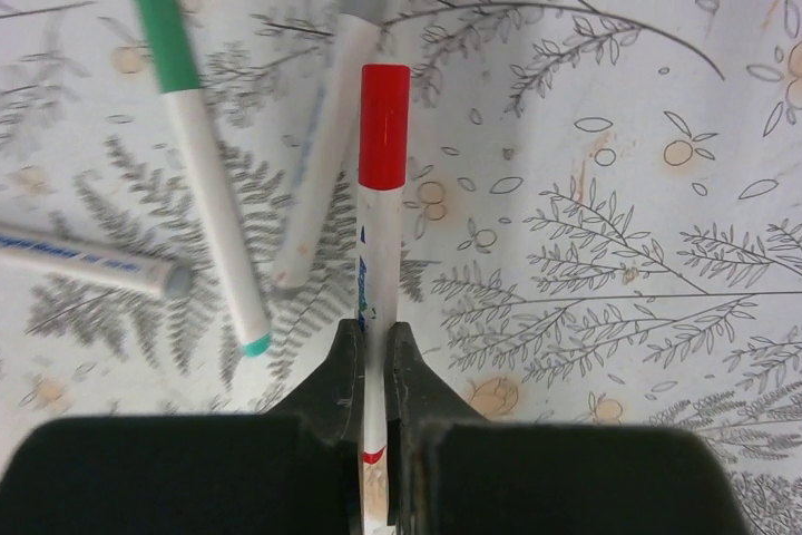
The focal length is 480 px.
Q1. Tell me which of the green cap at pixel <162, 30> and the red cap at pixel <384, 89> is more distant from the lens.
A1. green cap

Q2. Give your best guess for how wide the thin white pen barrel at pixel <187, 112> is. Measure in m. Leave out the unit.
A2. 0.012

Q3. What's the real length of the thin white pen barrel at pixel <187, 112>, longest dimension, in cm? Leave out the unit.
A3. 8.6

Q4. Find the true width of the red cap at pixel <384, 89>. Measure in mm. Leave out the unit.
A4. 12

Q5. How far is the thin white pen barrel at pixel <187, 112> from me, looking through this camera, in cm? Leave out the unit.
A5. 15.0

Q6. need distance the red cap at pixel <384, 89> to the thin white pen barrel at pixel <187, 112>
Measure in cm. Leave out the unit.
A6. 7.0

